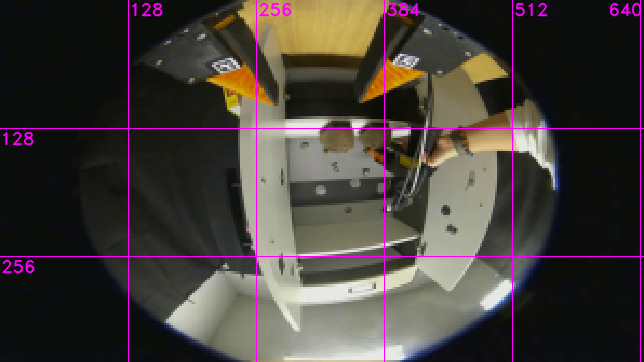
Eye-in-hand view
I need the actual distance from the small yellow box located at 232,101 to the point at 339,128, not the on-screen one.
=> 33.9cm
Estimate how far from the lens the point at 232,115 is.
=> 70.3cm
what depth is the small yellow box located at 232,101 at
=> 37.8cm
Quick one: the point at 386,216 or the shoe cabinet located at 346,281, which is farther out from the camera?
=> The point at 386,216
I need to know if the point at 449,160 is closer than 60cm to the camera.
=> Yes
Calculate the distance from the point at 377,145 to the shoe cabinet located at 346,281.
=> 52.7cm
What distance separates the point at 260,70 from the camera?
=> 8.5cm
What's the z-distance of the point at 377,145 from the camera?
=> 43.4cm
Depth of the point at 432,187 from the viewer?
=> 43.7cm
